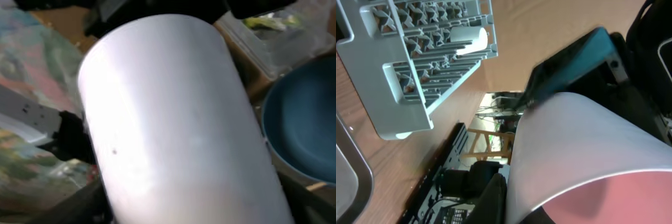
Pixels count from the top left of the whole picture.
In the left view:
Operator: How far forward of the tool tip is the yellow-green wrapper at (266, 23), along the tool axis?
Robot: 388 mm.
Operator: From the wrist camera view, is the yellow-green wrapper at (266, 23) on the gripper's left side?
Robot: No.
